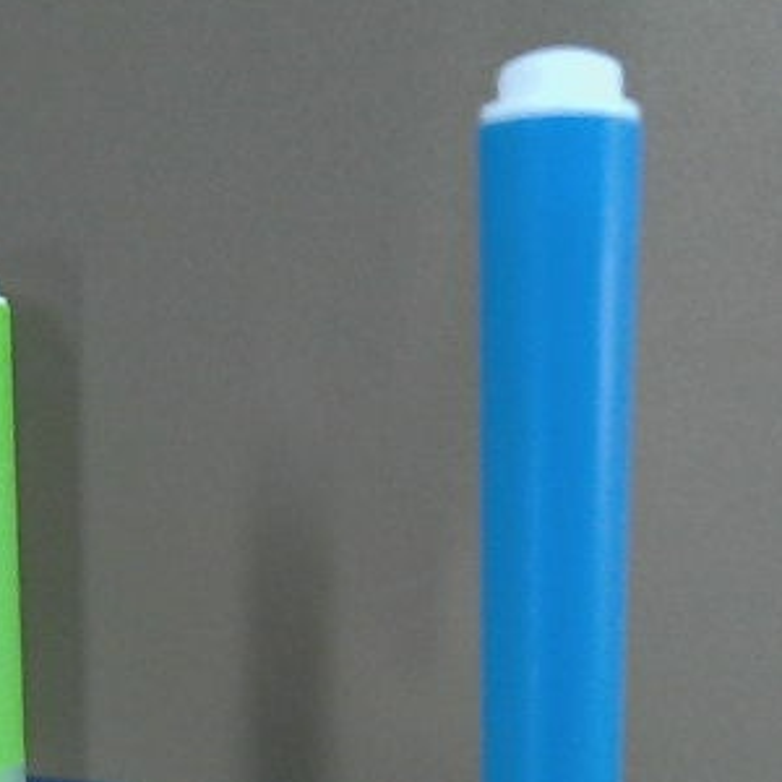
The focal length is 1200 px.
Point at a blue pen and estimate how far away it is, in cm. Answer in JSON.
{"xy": [561, 126], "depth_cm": 10.5}
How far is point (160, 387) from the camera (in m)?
0.237
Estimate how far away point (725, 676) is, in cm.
24.7
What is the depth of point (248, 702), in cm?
24.7
